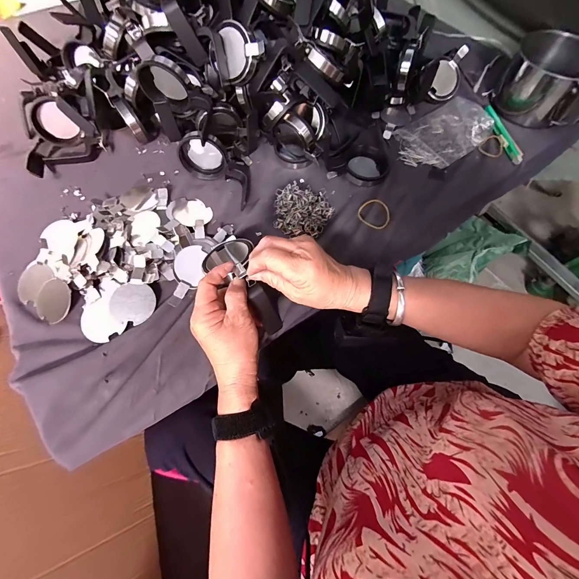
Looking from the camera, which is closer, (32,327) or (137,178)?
(32,327)

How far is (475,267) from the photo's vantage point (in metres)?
0.819

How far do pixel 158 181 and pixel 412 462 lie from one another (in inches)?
19.87

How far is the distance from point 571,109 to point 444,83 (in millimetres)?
259

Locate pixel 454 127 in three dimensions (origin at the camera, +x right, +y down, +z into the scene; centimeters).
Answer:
(28.4, -28.1, 47.9)

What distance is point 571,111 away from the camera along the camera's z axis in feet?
1.482

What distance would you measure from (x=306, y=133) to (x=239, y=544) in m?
0.477

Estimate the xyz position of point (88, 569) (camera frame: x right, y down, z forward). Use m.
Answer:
(-0.306, 0.424, 0.472)

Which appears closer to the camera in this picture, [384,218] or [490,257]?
[384,218]

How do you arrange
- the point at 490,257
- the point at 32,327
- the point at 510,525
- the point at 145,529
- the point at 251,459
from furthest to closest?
1. the point at 490,257
2. the point at 145,529
3. the point at 32,327
4. the point at 251,459
5. the point at 510,525

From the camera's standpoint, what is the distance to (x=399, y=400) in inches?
15.85

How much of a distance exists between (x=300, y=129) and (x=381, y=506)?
0.460m

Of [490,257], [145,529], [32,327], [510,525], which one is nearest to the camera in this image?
[510,525]

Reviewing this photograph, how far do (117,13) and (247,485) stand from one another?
0.617 meters

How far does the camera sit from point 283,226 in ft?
1.352

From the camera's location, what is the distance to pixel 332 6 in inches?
15.22

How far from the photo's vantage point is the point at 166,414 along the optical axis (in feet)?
1.110

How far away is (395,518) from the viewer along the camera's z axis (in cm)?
24.7

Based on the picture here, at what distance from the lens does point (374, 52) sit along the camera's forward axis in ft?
1.484

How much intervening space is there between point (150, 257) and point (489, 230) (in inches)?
29.04

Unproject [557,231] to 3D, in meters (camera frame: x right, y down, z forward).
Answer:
(0.963, -0.211, 1.004)

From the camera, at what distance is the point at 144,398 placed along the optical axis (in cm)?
33.9

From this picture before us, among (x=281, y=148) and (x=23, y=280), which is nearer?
(x=23, y=280)
